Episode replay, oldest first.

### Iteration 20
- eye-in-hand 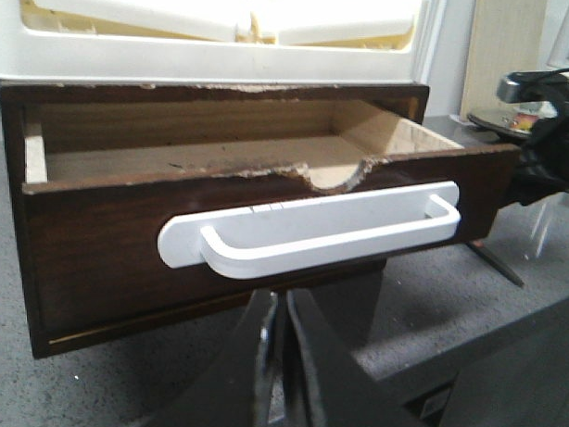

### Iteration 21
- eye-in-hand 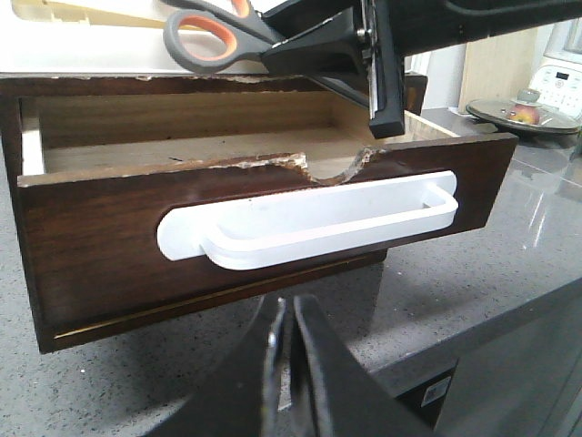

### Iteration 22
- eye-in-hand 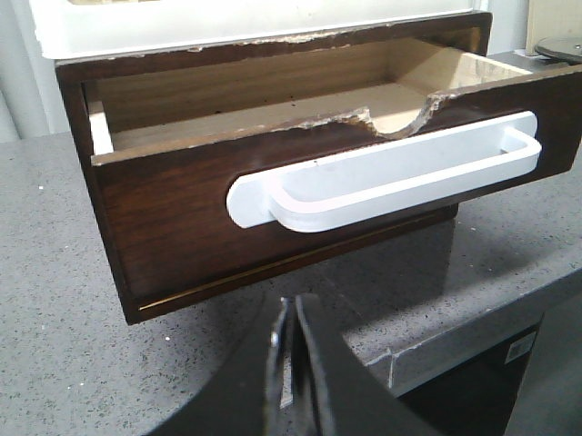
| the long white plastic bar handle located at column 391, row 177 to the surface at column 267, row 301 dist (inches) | 6 |
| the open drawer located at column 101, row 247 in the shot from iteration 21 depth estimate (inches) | 9 |
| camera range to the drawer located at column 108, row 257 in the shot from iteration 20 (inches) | 9 |
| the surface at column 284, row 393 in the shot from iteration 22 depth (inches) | 4 |
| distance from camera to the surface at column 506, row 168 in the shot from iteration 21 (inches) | 13 |
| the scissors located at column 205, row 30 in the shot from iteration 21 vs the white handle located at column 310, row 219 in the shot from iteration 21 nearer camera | white handle |
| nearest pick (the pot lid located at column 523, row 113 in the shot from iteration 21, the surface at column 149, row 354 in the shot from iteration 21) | surface at column 149, row 354 in the shot from iteration 21 |
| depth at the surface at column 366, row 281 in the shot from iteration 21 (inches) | 19 |
